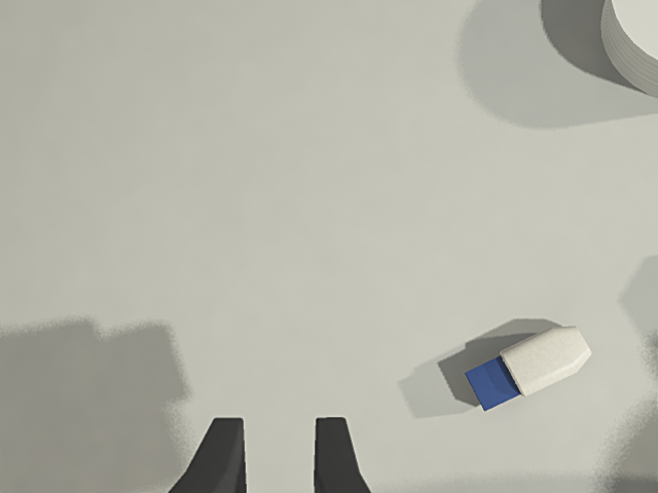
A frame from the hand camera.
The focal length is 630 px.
Looking at the point at (187,9) and the plug near (529,366), what sits nearer the lens is the plug near (529,366).
Looking at the point at (556,391) and the point at (102,203), what sits nearer the lens is the point at (556,391).
Looking at the point at (290,152) and the point at (618,331), what sits nearer the lens is the point at (618,331).
In this image, the depth of the point at (402,348) is roughly 0.195 meters.
